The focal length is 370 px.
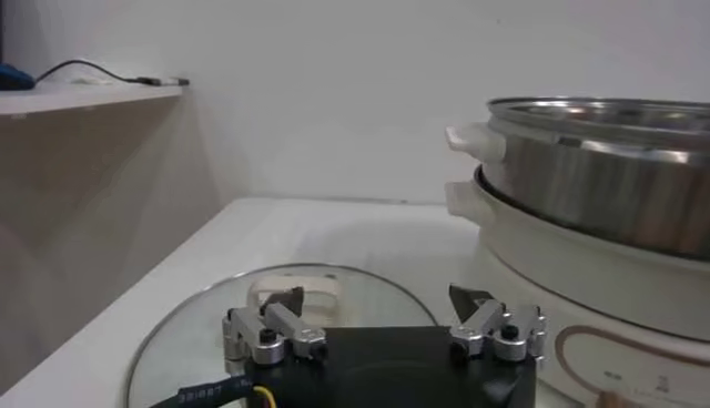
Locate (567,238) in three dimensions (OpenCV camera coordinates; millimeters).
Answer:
(147, 22, 255)

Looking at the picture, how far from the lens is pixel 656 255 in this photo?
21.8 centimetres

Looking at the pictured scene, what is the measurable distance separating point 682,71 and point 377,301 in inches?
24.34

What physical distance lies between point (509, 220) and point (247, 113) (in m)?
0.53

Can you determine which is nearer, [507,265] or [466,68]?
[507,265]

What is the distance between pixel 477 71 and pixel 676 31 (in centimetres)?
29.9

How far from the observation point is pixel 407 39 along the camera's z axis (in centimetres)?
60.0

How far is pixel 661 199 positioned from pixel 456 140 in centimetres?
15.0

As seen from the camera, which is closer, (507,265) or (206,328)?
(507,265)

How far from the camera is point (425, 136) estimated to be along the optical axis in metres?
0.66

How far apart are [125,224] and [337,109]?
0.52m

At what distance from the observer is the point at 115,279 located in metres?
0.83

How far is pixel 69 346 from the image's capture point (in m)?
0.34

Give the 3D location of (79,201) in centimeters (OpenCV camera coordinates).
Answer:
(-58.9, -1.3, 76.1)

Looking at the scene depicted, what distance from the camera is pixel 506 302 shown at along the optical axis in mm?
319

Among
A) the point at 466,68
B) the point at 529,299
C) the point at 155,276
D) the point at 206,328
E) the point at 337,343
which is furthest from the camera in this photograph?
the point at 466,68

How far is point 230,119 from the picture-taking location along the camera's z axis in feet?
2.22

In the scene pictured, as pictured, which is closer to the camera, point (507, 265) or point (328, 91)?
point (507, 265)

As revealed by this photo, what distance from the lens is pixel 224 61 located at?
2.103 feet

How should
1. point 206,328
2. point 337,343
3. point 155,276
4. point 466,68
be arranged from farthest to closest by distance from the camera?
point 466,68 → point 155,276 → point 206,328 → point 337,343

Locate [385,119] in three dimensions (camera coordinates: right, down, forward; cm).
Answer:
(4.8, -15.8, 65.2)

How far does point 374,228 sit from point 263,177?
26.0 centimetres

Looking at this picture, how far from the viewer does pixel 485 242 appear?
35.0 centimetres
